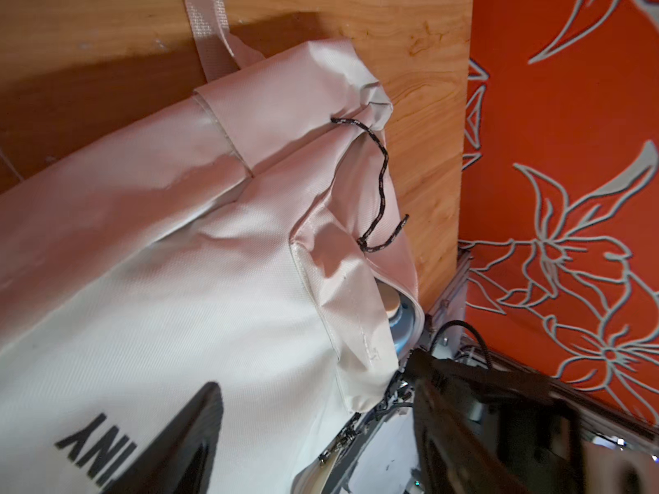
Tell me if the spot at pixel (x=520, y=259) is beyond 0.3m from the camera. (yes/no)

yes

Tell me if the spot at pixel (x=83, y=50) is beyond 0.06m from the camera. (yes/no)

yes

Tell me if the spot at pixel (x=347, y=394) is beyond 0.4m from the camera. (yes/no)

no

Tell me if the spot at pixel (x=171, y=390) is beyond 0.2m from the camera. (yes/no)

no

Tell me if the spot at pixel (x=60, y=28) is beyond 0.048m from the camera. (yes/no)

yes

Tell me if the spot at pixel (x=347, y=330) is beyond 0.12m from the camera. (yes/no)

yes

